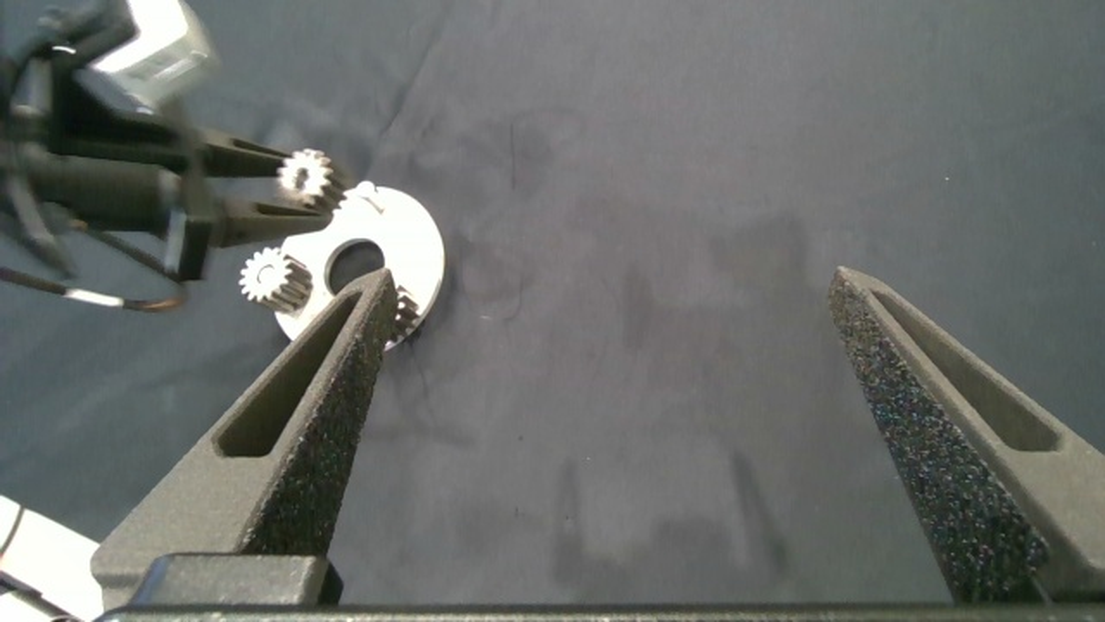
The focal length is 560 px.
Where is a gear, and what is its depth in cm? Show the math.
Location: (273, 282)
Endpoints: (264, 305), (289, 255)
Span in the image = √((289 − 264)² + (305 − 255)²) = 56 px
Physical span ≈ 4.0 cm
Distance = focal length × physical span / span in the image = 560 × 4.0 / 56 = 40.0 cm
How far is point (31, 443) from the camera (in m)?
0.440
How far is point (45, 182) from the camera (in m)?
0.256
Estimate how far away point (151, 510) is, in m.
0.069
